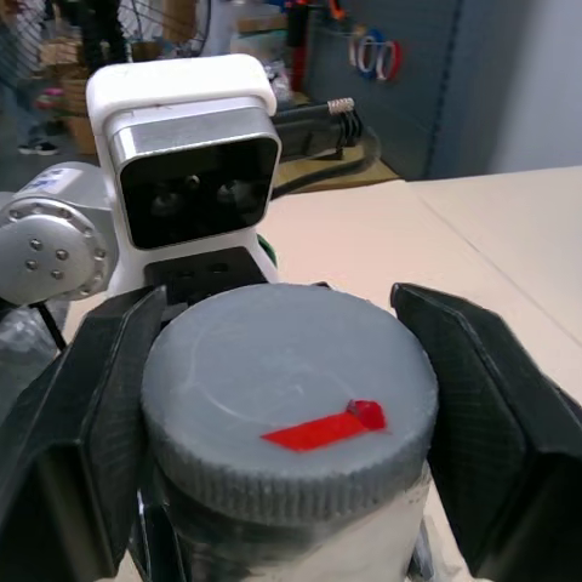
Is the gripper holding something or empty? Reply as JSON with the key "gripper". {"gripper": "holding"}
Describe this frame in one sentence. Two black gripper fingers sit either side of a jar with a ridged grey lid marked with a strip of red tape, with a white-and-silver camera-like device and a pale tabletop behind it.
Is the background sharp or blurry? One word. Blurry
Looking at the picture, what's the actual width of the grey lid at column 290, row 414 (millimeters)? Leave out the unit. 44
